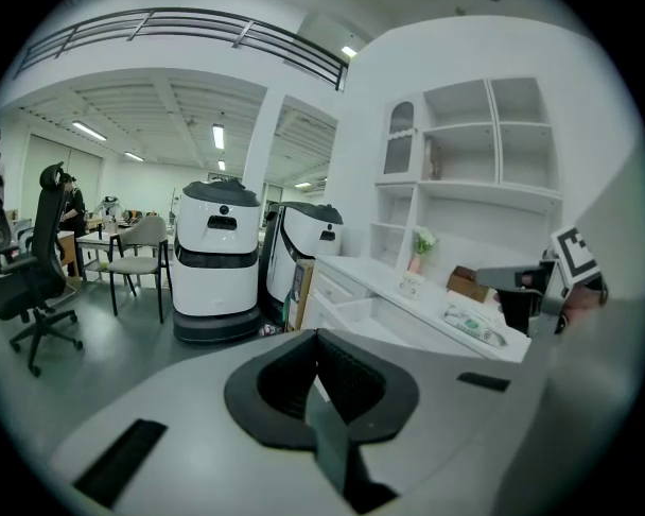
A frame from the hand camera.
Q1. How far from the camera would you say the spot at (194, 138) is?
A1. approx. 100.7 inches

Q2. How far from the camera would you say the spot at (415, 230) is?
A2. approx. 32.2 inches

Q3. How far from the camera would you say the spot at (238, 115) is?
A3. approx. 76.1 inches

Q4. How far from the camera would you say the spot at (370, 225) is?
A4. approx. 40.4 inches

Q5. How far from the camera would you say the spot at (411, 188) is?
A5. approx. 32.0 inches

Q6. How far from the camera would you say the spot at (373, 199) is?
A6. approx. 39.6 inches

